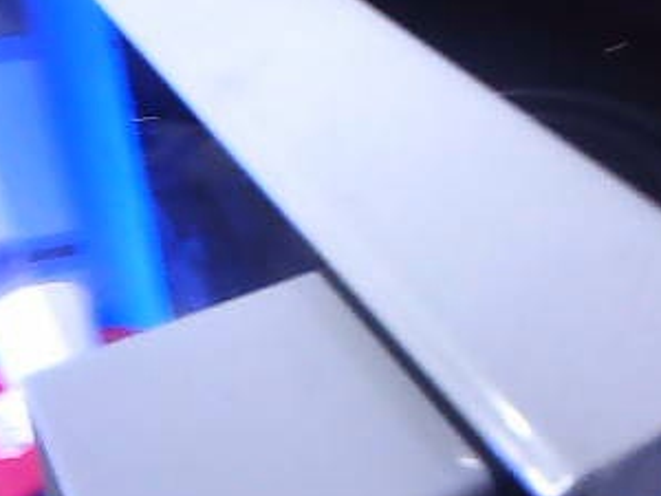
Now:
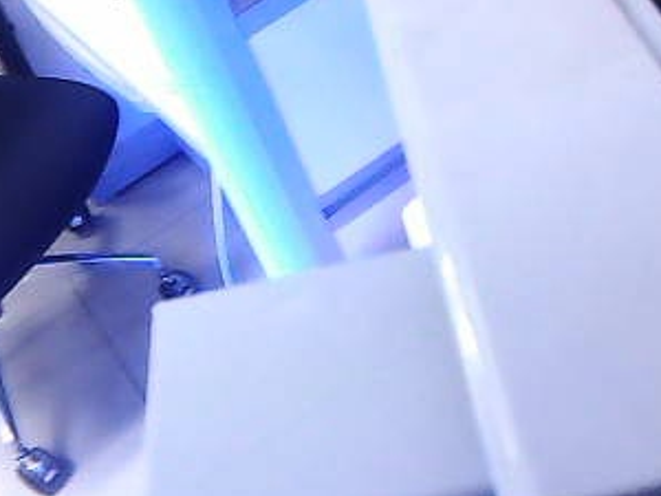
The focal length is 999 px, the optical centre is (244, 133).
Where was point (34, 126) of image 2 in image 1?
out of view
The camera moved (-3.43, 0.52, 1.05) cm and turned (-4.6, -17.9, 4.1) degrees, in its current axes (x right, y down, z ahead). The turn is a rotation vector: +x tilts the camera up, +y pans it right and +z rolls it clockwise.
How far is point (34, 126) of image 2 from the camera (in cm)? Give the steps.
Match in image 1: out of view, so can't triangulate
Depth: about 102.2 cm
